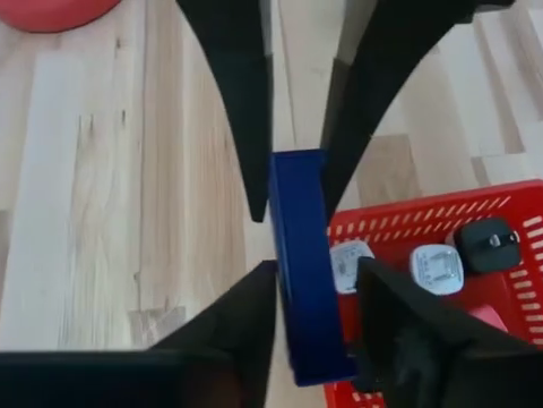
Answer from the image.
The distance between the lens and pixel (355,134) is 9.8 centimeters.
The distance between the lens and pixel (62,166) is 29.7 centimeters.
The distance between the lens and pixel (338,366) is 9.0 centimeters.
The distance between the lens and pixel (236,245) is 26.6 centimeters.
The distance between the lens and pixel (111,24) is 34.2 centimeters.
